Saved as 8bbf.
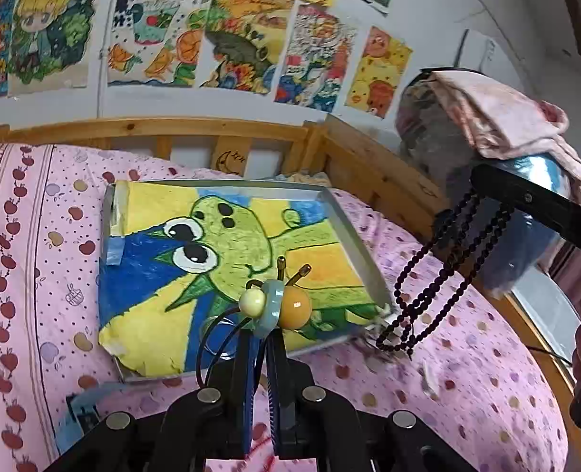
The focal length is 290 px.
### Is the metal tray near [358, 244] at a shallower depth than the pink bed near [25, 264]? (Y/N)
N

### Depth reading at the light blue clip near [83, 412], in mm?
148

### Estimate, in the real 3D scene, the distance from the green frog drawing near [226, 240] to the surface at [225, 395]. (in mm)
313

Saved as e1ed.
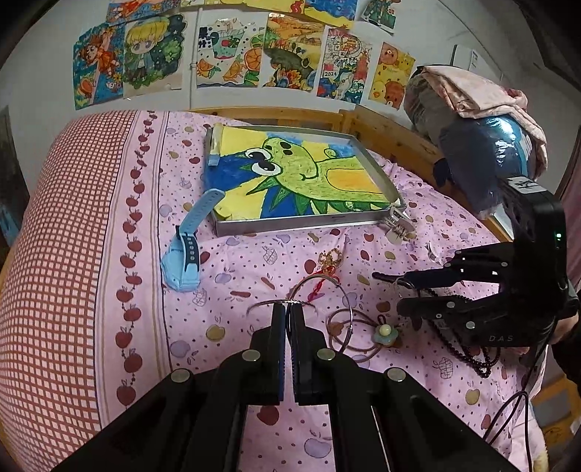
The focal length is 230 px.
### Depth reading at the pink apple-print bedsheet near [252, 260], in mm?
273

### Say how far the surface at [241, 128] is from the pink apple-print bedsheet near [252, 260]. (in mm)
303

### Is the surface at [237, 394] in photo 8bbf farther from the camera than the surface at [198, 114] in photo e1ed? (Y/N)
N

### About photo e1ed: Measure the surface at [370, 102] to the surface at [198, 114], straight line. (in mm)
992

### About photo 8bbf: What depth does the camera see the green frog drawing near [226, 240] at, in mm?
380

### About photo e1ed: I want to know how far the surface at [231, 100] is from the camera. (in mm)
820

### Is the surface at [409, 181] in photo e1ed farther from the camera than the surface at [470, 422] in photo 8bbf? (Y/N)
Y

